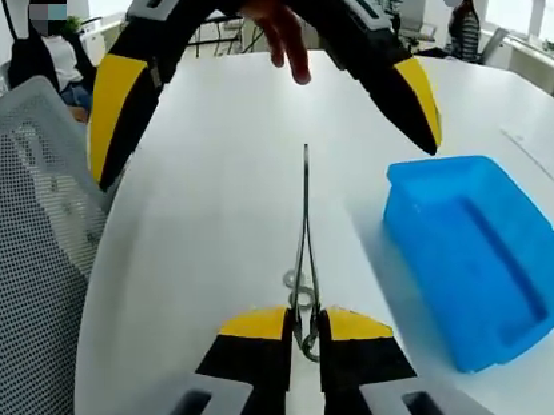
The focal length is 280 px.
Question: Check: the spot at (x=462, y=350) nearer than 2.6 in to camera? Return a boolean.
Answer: false

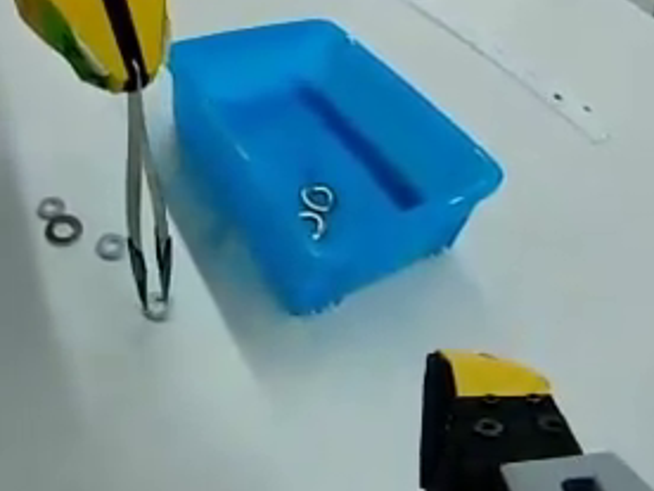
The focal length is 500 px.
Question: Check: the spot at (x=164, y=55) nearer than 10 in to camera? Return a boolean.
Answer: true

